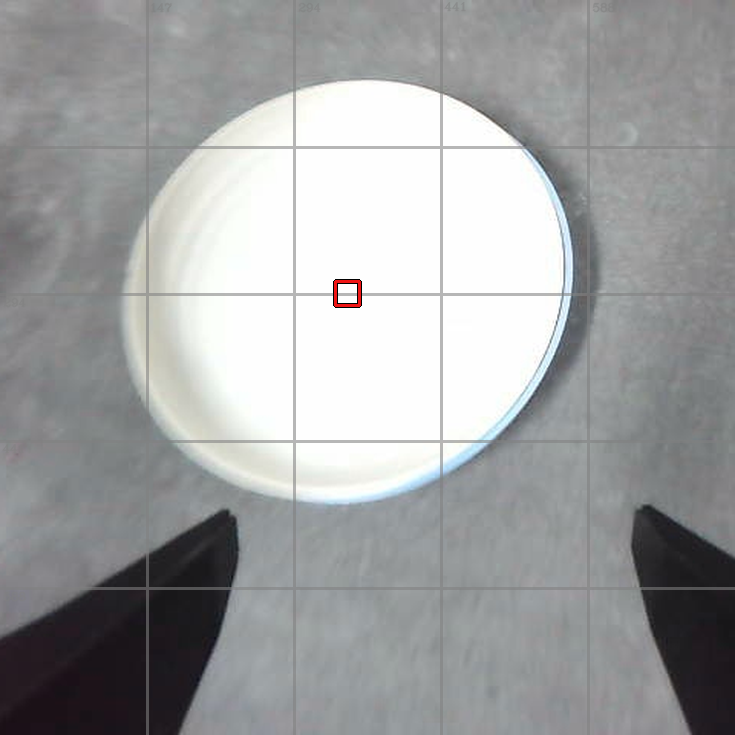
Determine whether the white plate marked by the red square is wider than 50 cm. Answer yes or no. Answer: no
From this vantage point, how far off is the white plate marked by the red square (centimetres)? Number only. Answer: 34.5
